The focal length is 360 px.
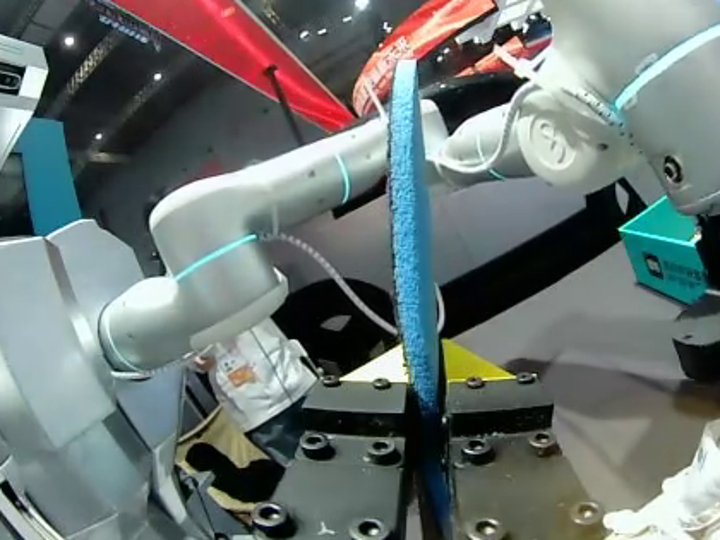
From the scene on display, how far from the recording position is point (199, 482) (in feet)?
3.181

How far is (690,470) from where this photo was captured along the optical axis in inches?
9.04

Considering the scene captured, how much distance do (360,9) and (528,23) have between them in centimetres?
341.3

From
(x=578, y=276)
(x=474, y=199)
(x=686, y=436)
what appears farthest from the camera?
(x=474, y=199)

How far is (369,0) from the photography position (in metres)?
5.458

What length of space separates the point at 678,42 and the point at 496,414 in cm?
17.3

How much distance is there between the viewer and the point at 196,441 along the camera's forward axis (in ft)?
5.862

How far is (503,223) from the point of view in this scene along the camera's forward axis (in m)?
2.524

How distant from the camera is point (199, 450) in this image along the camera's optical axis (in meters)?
1.723

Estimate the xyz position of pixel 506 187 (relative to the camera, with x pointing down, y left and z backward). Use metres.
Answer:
(-0.590, -1.062, -2.448)

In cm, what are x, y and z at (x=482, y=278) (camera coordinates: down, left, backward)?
(7.7, -92.2, -265.8)

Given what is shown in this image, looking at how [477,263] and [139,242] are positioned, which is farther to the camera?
[139,242]

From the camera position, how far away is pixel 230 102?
6.002 meters

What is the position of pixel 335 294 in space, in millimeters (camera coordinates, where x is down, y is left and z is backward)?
(189, 199, -2871)

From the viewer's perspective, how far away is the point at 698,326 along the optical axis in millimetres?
126

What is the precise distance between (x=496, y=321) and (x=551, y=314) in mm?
188

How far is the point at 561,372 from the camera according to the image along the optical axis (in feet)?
1.908

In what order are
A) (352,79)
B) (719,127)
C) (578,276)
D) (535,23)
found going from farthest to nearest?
(352,79), (535,23), (578,276), (719,127)

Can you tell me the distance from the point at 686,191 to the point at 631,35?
0.085m

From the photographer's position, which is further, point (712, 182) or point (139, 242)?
point (139, 242)

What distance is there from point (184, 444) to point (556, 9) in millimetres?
2271

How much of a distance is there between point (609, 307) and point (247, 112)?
6.642 meters

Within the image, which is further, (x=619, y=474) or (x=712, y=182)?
(x=619, y=474)
